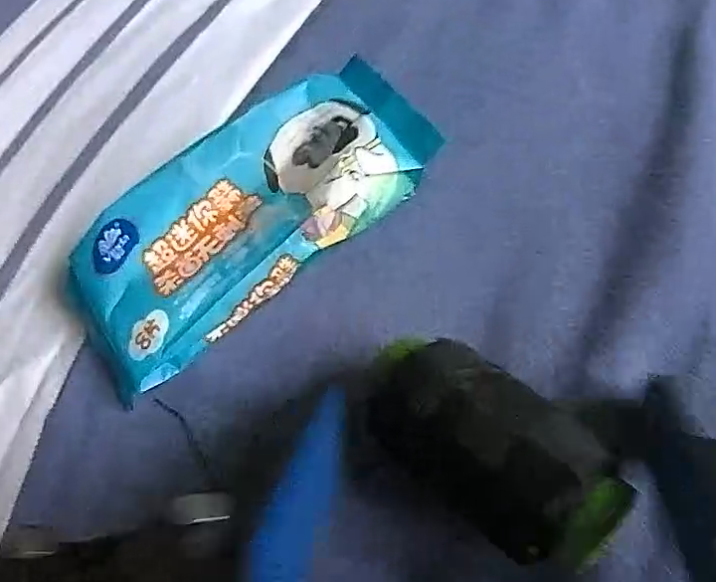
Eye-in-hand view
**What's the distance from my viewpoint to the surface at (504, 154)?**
Roughly 16 centimeters.

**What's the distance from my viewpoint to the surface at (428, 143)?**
Roughly 14 centimeters.

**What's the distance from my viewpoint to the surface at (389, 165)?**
Roughly 14 centimeters.

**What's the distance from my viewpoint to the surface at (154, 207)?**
Roughly 14 centimeters.

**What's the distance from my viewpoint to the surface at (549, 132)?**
Roughly 16 centimeters.

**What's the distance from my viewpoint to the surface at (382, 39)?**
Roughly 20 centimeters.

